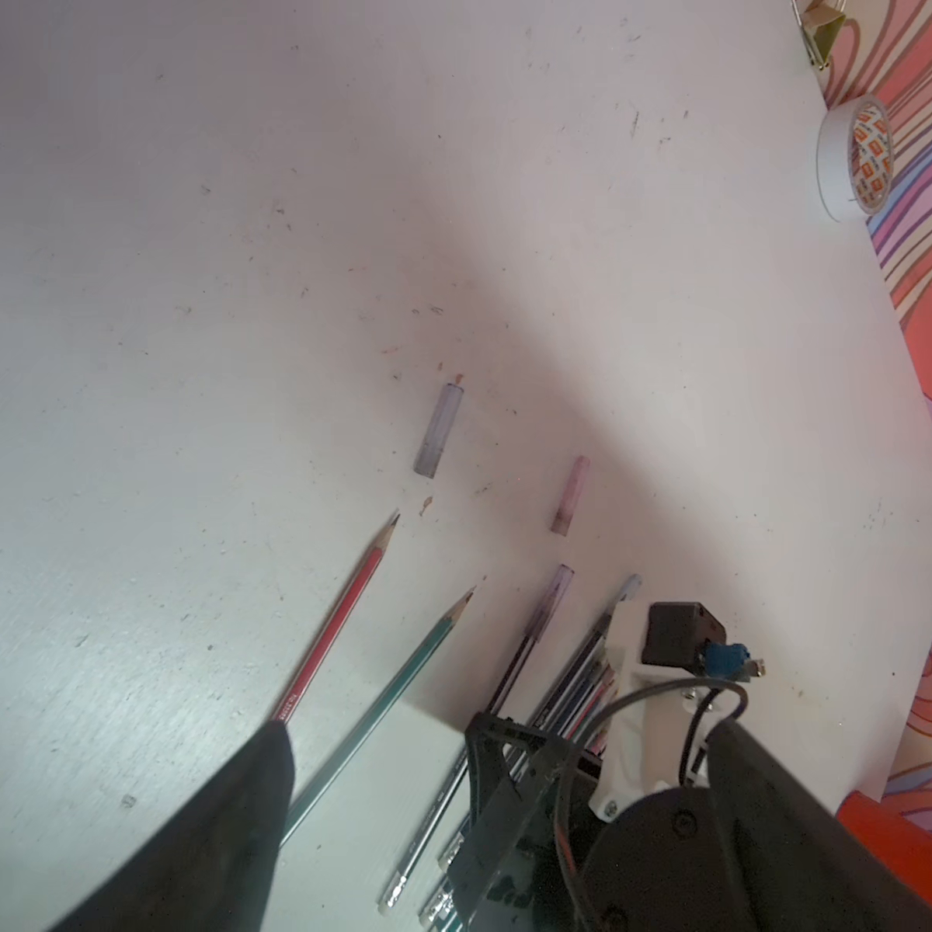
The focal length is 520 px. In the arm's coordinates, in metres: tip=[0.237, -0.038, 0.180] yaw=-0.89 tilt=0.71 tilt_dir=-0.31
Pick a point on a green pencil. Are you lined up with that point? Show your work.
Green pencil: pixel (399, 684)
Spot straight below the gripper: (278, 545)
Gap right in the image ≈ 0.054 m
Gap up in the image ≈ -0.076 m
Image right, in the arm's axes = (cos(yaw), sin(yaw)) = (cos(-0.89), sin(-0.89)) = (0.629, -0.777)
Image up, in the arm's axes = (-sin(yaw), cos(yaw)) = (0.777, 0.629)
Move = gap right × image right + gap up × image up = 0.054 × (0.629, -0.777) + (-0.076) × (0.777, 0.629) = (-0.025, -0.090) m
Goal = tip + move = (0.237, -0.038) + (-0.025, -0.090) = (0.212, -0.128) m
Distance to move = √((-0.025)² + (-0.090)²) = 0.093 m
Lined up (within 0.02 m)? 0.093 ≥ 0.02, so no
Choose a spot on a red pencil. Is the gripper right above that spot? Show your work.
Red pencil: pixel (379, 545)
Spot straight below the gripper: (278, 545)
Gap right in the image ≈ 0.045 m
Gap up in the image ≈ -0.005 m
Image right, in the arm's axes = (cos(yaw), sin(yaw)) = (cos(-0.89), sin(-0.89)) = (0.629, -0.777)
Image up, in the arm's axes = (-sin(yaw), cos(yaw)) = (0.777, 0.629)
Move = gap right × image right + gap up × image up = 0.045 × (0.629, -0.777) + (-0.005) × (0.777, 0.629) = (0.024, -0.038) m
Goal = tip + move = (0.237, -0.038) + (0.024, -0.038) = (0.261, -0.076) m
Distance to move = √(0.024² + (-0.038)²) = 0.045 m
Lined up (within 0.02 m)? 0.045 ≥ 0.02, so no
